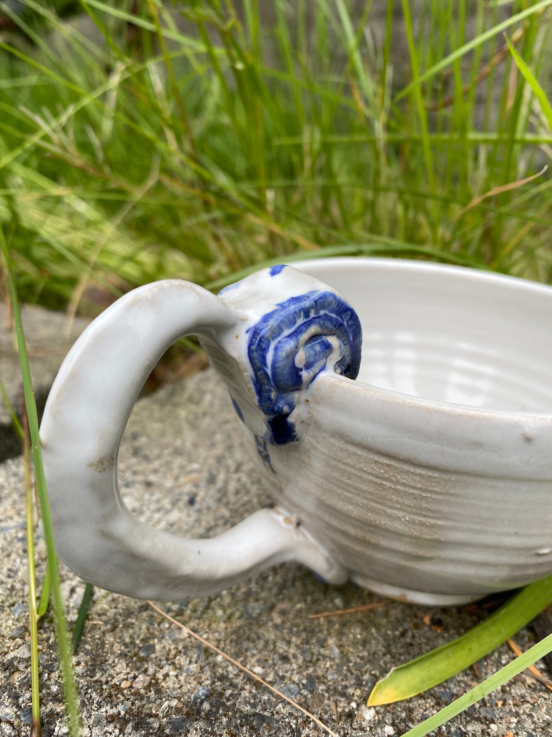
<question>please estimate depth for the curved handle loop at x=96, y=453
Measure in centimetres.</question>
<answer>18.9cm.</answer>
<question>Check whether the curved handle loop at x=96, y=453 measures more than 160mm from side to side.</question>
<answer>No.</answer>
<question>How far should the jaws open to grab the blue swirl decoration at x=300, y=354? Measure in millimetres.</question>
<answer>28mm.</answer>
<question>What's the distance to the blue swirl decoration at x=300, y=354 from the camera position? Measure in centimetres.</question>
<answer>21.0cm.</answer>
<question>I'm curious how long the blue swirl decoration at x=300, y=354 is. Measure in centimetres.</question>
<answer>3.9cm.</answer>
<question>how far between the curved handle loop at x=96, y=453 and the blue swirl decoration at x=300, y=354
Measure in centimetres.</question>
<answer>5.5cm.</answer>
